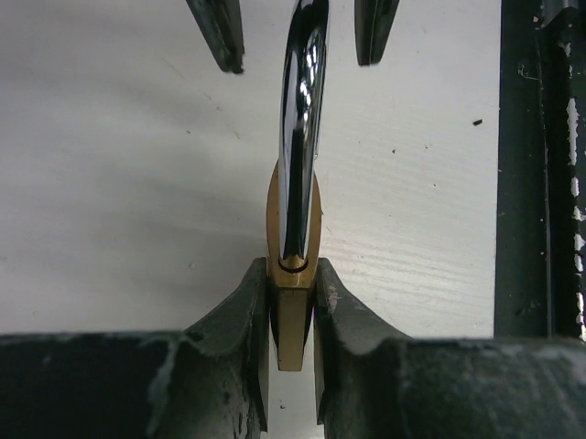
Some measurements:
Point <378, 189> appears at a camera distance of nineteen centimetres.
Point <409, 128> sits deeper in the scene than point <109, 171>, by three centimetres.
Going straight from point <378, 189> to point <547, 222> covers eleven centimetres.
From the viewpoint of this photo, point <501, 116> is twenty-four centimetres away.
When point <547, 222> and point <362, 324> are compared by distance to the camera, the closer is point <362, 324>.
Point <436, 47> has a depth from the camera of twenty-two centimetres.
